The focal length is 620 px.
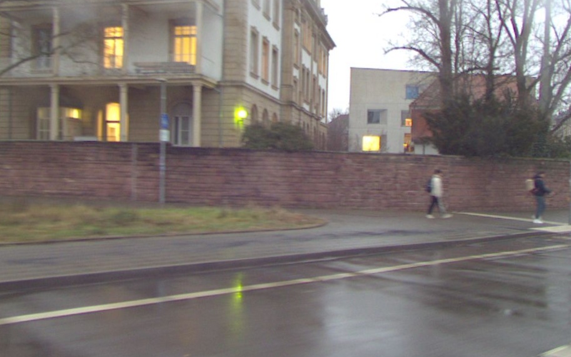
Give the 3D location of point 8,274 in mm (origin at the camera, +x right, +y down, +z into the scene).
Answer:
(-3821, 1274, 8337)

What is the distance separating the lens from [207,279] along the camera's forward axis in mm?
9250

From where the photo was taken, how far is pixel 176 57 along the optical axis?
3743 centimetres

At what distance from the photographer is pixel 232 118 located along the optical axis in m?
36.3

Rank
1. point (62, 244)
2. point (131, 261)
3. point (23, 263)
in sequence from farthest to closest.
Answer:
point (62, 244) > point (131, 261) > point (23, 263)

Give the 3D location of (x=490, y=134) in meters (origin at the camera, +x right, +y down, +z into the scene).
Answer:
(8.55, -1.76, 26.59)

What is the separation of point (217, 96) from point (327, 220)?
19.9 m

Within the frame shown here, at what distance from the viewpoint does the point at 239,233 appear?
46.4ft

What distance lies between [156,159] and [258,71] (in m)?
17.5

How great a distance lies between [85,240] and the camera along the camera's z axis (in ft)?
38.3

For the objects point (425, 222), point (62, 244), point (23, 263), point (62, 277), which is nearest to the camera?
point (62, 277)

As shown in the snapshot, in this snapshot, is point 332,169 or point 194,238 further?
point 332,169

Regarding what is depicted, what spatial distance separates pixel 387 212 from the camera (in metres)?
22.7

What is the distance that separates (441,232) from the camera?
16725mm

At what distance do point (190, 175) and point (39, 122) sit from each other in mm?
16742

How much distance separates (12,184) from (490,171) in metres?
20.2

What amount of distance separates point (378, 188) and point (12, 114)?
85.2 ft

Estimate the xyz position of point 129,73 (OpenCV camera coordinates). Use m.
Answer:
(-9.64, -6.21, 37.68)

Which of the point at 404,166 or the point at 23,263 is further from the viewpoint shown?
the point at 404,166

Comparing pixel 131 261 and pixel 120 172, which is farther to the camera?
pixel 120 172

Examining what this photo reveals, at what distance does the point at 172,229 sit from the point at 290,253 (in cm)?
328

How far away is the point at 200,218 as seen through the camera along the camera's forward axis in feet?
53.9

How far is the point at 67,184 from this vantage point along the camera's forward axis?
24417 millimetres
